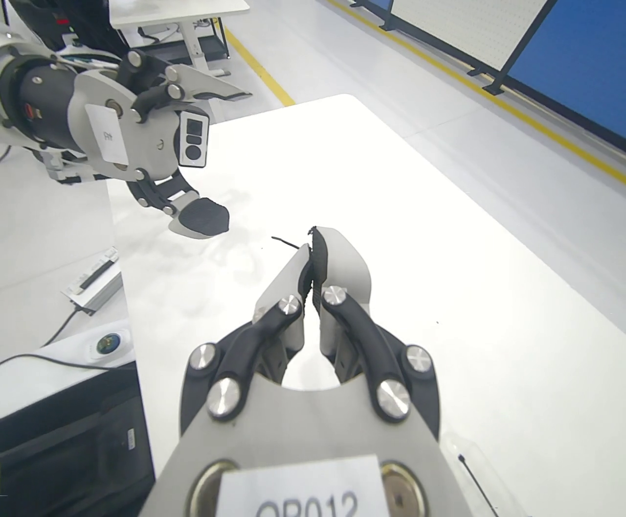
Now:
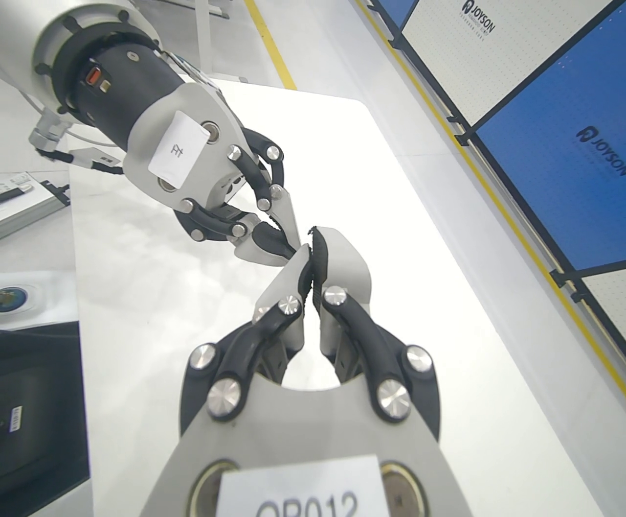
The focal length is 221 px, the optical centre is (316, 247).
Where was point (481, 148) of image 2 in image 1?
[521, 88]
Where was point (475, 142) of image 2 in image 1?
[511, 86]
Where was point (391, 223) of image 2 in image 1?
[402, 196]
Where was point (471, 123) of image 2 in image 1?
[499, 67]
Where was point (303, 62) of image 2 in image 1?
[301, 82]
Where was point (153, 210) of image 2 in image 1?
[178, 240]
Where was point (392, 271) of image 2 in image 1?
[412, 243]
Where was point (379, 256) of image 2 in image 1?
[393, 231]
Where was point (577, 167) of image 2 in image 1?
out of view
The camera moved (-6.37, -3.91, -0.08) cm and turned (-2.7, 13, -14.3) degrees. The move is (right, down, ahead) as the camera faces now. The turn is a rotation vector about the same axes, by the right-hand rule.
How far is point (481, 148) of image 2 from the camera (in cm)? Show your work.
Match in image 1: (521, 88)
Lens distortion: small
With the camera's turn undone = (521, 88) rotated by (2.7, -13, 14.3) degrees = (474, 144)
Shift in x = 474 - 481 = -7 px, too small to triangulate
Estimated depth ≈ 200.2 cm
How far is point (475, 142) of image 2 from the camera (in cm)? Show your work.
Match in image 1: (511, 86)
Lens distortion: small
With the camera's turn undone = (511, 86) rotated by (2.7, -13, 14.3) degrees = (468, 139)
Shift in x = 468 - 475 = -7 px, too small to triangulate
Estimated depth ≈ 203.3 cm
